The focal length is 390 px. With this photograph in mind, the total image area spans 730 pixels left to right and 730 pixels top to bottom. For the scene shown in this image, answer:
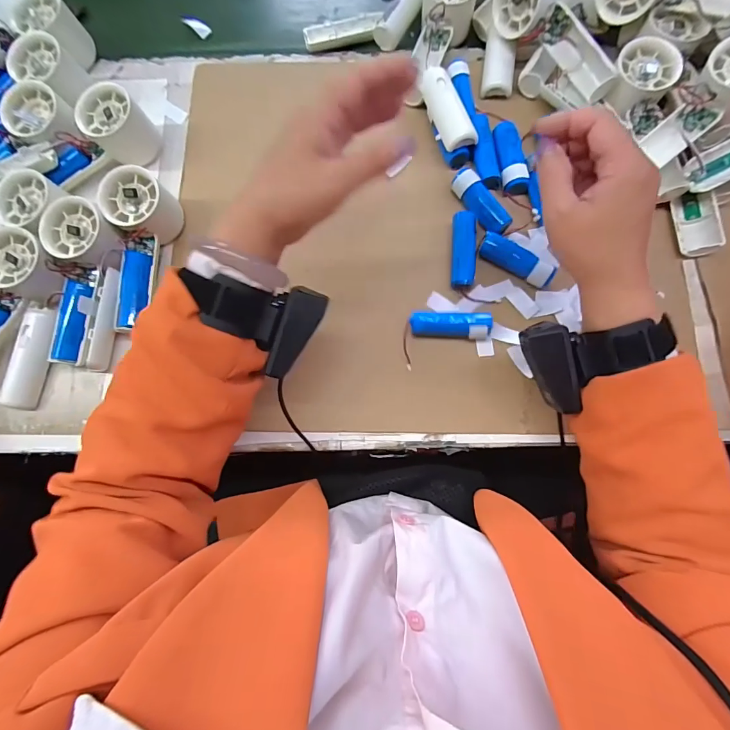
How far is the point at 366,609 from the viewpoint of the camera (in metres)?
0.231

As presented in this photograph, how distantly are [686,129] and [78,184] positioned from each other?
23.42 inches

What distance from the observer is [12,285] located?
351 millimetres

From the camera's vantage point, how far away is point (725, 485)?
0.869 feet

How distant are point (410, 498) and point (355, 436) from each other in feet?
0.256

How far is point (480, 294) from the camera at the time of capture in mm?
380

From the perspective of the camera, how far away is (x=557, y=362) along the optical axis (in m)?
0.293

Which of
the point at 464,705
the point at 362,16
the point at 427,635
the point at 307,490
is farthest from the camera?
the point at 362,16

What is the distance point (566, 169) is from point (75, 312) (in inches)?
16.55

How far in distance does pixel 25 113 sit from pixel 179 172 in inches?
5.61

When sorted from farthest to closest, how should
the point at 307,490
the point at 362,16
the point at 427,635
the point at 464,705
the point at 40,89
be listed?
the point at 362,16
the point at 40,89
the point at 307,490
the point at 427,635
the point at 464,705

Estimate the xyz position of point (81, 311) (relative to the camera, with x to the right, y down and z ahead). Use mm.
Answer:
(-261, -49, 362)

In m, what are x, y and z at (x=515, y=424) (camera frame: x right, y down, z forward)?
(0.137, 0.054, 0.356)

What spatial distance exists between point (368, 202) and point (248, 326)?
220 millimetres

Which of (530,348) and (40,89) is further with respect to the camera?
(40,89)

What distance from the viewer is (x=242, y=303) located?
265 mm

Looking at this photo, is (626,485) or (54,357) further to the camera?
(54,357)

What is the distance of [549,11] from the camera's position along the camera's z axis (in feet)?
1.255

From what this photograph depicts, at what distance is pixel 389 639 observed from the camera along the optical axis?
0.737 ft

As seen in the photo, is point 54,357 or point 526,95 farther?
point 526,95

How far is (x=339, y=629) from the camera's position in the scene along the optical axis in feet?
0.655

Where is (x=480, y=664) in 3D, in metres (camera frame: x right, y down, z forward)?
(0.063, 0.162, 0.213)

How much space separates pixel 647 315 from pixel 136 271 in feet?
1.412
